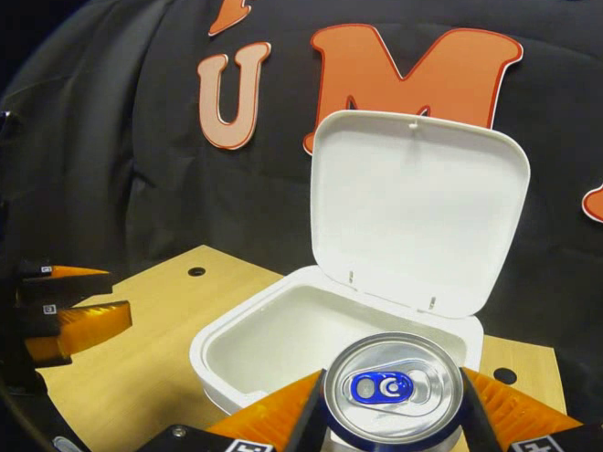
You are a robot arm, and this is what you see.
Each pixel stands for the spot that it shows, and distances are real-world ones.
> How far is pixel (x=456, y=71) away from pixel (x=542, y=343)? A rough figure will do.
Approx. 0.59m
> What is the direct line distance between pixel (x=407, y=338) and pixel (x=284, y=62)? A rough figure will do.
Approx. 0.55m
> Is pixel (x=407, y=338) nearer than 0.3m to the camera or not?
Yep
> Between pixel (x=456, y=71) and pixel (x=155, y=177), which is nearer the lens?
Pixel (x=456, y=71)
